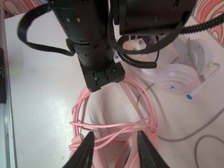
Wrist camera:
How far sideways must you move the gripper to be aligned with the white headset at pixel [173, 81] in inches?
=> right by 5.2
What's the along-axis gap between the gripper tips and the white headset at pixel [173, 81] in inches? Digits only.
=> 5.2
